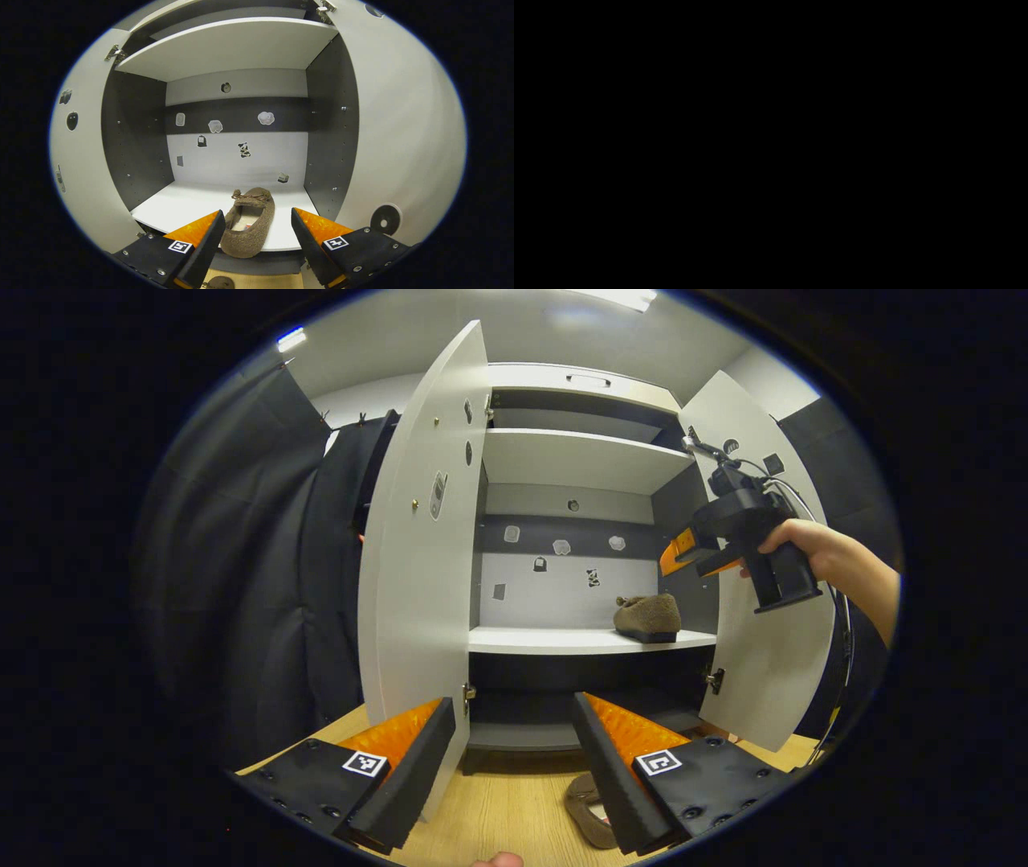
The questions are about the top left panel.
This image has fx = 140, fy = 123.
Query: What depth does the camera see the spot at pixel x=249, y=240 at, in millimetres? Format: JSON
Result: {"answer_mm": 161}
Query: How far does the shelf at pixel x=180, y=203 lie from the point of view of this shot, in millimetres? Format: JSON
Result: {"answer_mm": 340}
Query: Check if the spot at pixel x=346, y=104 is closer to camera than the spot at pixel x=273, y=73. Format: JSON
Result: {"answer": true}
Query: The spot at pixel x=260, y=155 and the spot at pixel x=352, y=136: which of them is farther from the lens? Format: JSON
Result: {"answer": "spot at pixel x=260, y=155"}
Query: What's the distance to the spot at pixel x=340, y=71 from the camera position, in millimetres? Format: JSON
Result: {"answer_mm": 170}
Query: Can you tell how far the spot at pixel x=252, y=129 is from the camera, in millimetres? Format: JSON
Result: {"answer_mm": 434}
